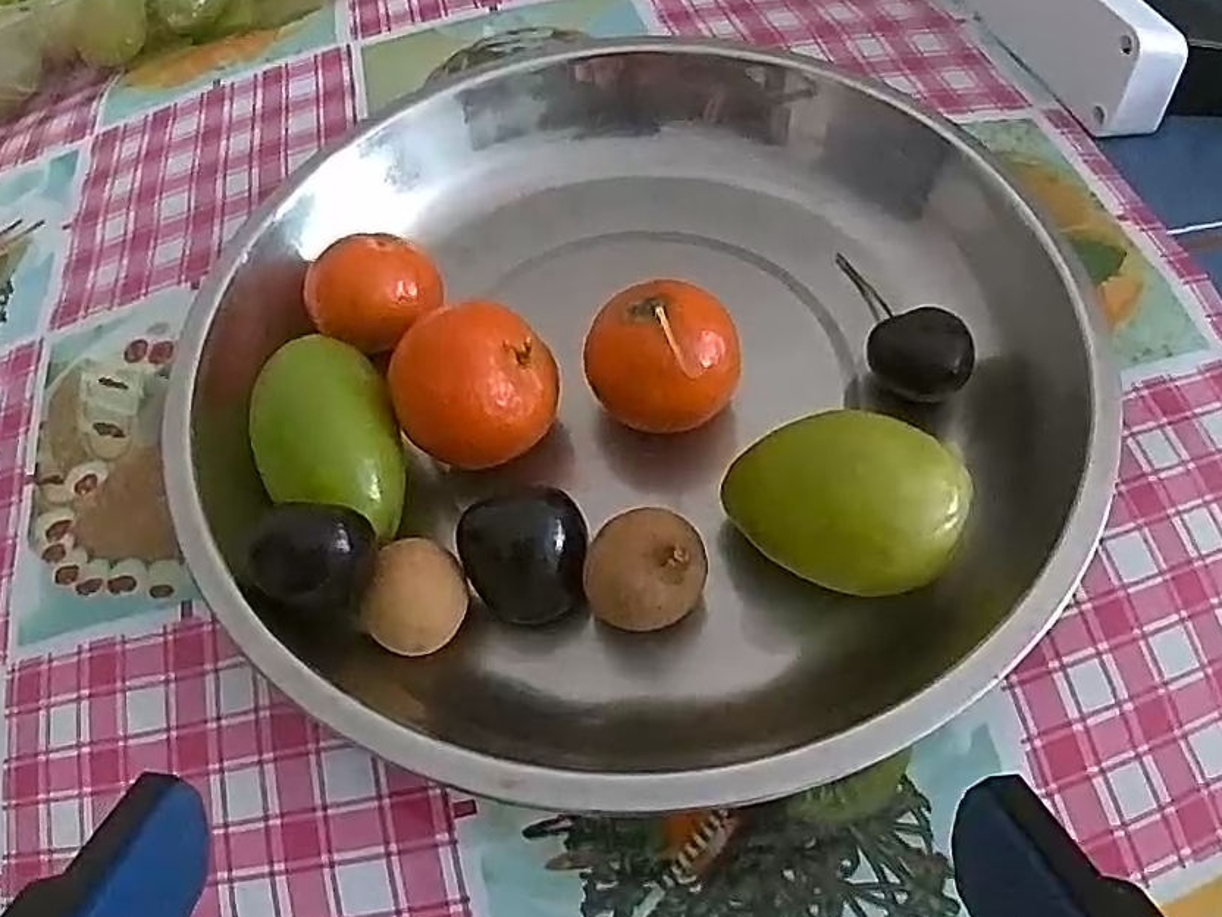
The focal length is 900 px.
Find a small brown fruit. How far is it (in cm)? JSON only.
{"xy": [648, 560], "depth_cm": 18.1}
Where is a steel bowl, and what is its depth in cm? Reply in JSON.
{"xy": [575, 177], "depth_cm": 26.6}
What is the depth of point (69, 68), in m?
0.35
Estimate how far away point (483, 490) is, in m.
0.22
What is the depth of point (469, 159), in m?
0.26
